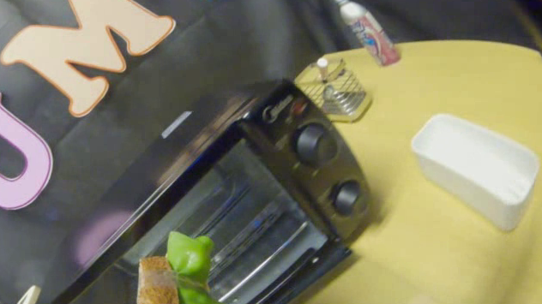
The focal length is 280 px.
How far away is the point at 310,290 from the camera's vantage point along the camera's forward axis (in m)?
0.258

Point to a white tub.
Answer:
(474, 169)

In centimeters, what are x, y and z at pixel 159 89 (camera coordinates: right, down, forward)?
(-25.5, -18.2, 63.1)

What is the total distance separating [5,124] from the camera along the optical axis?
434mm

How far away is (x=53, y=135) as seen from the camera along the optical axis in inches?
19.98

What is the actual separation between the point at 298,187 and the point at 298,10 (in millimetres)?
815

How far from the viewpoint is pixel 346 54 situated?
75.9 centimetres

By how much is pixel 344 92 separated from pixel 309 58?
447 millimetres

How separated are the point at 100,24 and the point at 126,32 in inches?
2.75

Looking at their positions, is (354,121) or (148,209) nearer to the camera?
(148,209)

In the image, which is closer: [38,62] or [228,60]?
[38,62]

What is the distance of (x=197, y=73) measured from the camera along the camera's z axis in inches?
26.57

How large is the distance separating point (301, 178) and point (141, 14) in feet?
2.086

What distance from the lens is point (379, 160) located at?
0.366 meters

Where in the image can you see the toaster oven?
[225,205]

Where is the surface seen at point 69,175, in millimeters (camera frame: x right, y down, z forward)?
(-470, 51, 541)

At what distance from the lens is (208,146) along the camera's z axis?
0.612 ft

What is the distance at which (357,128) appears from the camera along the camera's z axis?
1.482ft

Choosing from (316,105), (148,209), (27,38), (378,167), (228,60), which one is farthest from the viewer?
(228,60)

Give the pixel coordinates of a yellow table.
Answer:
[438, 263]
